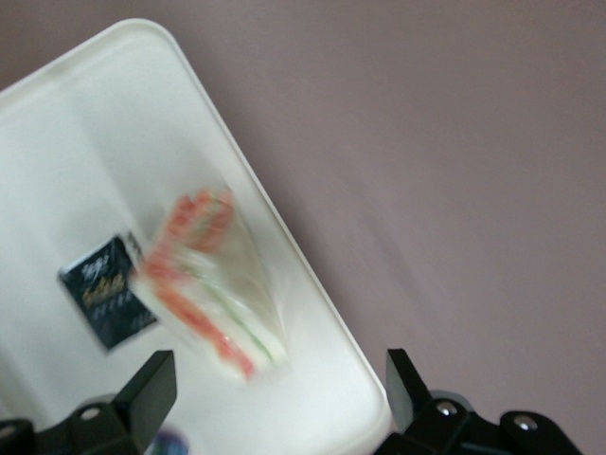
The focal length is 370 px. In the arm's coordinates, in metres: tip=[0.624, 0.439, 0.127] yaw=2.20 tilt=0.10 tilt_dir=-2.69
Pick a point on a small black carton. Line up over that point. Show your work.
Small black carton: pixel (105, 289)
Spot straight below the gripper: (293, 290)
Offset right in the picture ≈ -0.135 m
Offset up in the picture ≈ 0.008 m
Picture right, in the arm's axes = (cos(yaw), sin(yaw)) = (cos(2.20), sin(2.20)) = (-0.589, 0.808)
Picture up, in the arm's axes = (-sin(yaw), cos(yaw)) = (-0.808, -0.589)
Move = offset right · picture right + offset up · picture up = -0.135 · (-0.589, 0.808) + 0.008 · (-0.808, -0.589) = (0.073, -0.114) m
New position = tip + move = (0.624, 0.439) + (0.073, -0.114) = (0.697, 0.325) m
Distance to move = √(0.073² + (-0.114)²) = 0.135 m
Lined up before moving (within 0.02 m)? 0.135 ≥ 0.02, so no
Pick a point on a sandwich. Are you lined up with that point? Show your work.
Sandwich: pixel (213, 283)
Spot straight below the gripper: (293, 290)
Offset right in the picture ≈ -0.043 m
Offset up in the picture ≈ 0.020 m
Picture right, in the arm's axes = (cos(yaw), sin(yaw)) = (cos(2.20), sin(2.20)) = (-0.589, 0.808)
Picture up, in the arm's axes = (-sin(yaw), cos(yaw)) = (-0.808, -0.589)
Move = offset right · picture right + offset up · picture up = -0.043 · (-0.589, 0.808) + 0.020 · (-0.808, -0.589) = (0.009, -0.047) m
New position = tip + move = (0.624, 0.439) + (0.009, -0.047) = (0.633, 0.392) m
Distance to move = √(0.009² + (-0.047)²) = 0.048 m
Lined up (within 0.02 m)? 0.048 ≥ 0.02, so no
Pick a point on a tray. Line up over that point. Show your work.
Tray: pixel (85, 143)
Spot straight below the gripper: (293, 290)
Offset right in the picture ≈ -0.162 m
Offset up in the picture ≈ 0.120 m
Picture right, in the arm's axes = (cos(yaw), sin(yaw)) = (cos(2.20), sin(2.20)) = (-0.589, 0.808)
Picture up, in the arm's axes = (-sin(yaw), cos(yaw)) = (-0.808, -0.589)
Move = offset right · picture right + offset up · picture up = -0.162 · (-0.589, 0.808) + 0.120 · (-0.808, -0.589) = (-0.002, -0.202) m
New position = tip + move = (0.624, 0.439) + (-0.002, -0.202) = (0.622, 0.237) m
Distance to move = √((-0.002)² + (-0.202)²) = 0.202 m
Lined up before moving (within 0.02 m)? 0.202 ≥ 0.02, so no
